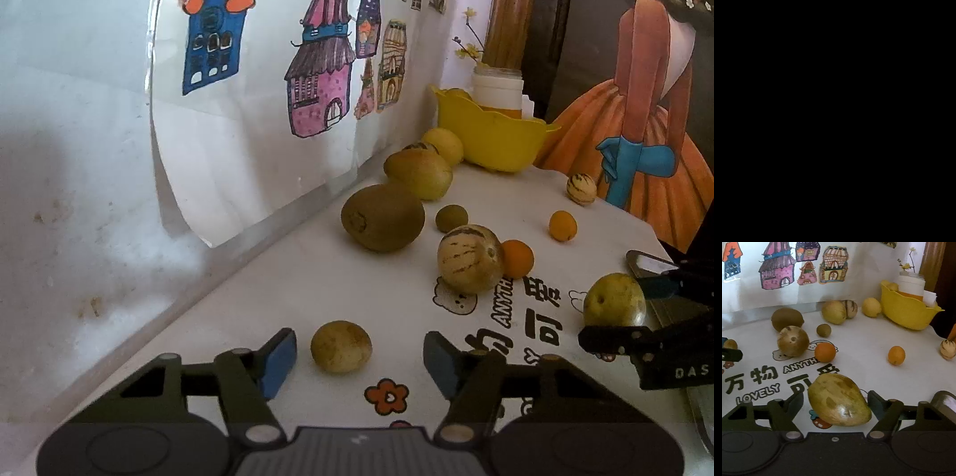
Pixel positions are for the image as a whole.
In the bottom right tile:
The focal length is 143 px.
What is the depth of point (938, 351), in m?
0.32
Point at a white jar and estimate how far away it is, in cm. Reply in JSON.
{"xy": [910, 283], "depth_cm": 30.4}
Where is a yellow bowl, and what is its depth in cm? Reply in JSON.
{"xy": [906, 314], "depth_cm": 32.7}
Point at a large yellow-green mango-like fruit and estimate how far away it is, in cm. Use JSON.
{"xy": [839, 399], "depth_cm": 11.7}
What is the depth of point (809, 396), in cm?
12.9
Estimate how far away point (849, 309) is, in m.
0.33
